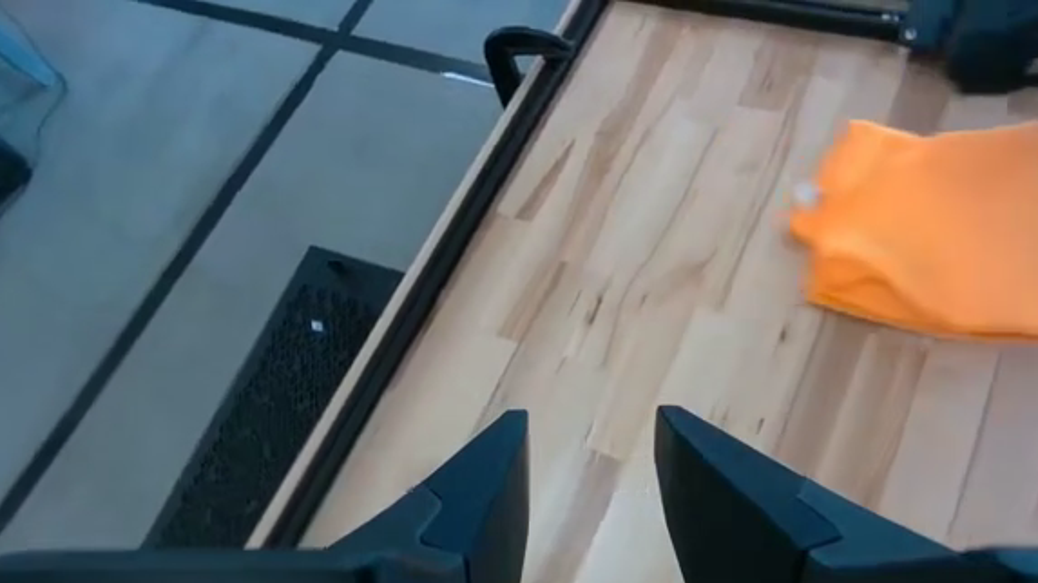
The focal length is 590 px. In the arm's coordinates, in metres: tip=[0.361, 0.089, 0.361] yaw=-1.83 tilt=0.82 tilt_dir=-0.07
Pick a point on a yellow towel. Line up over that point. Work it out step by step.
Yellow towel: at (950, 218)
Spot straight below the gripper: (650, 572)
Offset right in the image ≈ 0.234 m
Offset up in the image ≈ 0.226 m
Image right, in the arm's axes = (cos(yaw), sin(yaw)) = (cos(-1.83), sin(-1.83)) = (-0.256, -0.967)
Image up, in the arm's axes = (-sin(yaw), cos(yaw)) = (0.967, -0.256)
Move = offset right * image right + offset up * image up = 0.234 * (-0.256, -0.967) + 0.226 * (0.967, -0.256) = (0.159, -0.284) m
New position = tip + move = (0.361, 0.089) + (0.159, -0.284) = (0.520, -0.195) m
Distance to move = sqrt(0.159^2 + (-0.284)^2) = 0.325 m
Lined up before the move (within 0.02 m)? 0.325 >= 0.02, so no
